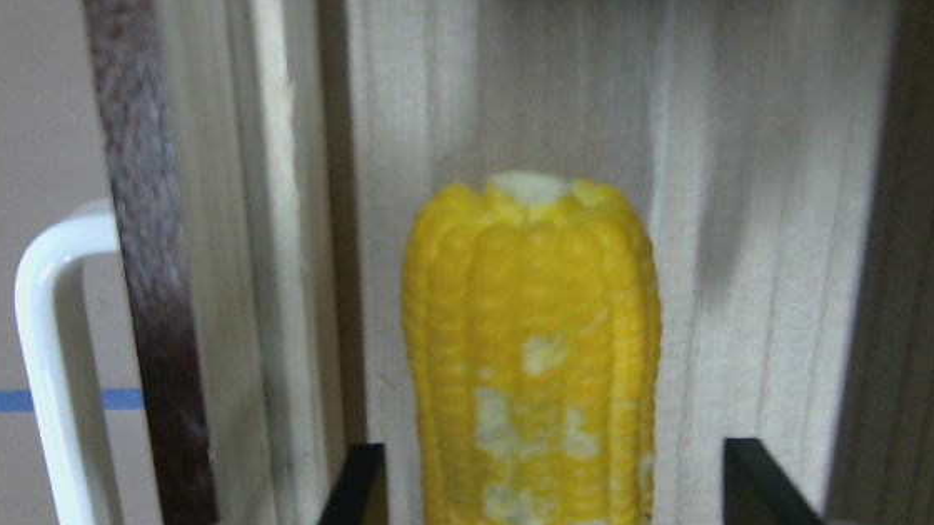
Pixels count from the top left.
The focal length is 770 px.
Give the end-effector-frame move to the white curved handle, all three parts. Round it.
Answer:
left by 10 centimetres, then up by 4 centimetres, then back by 1 centimetre
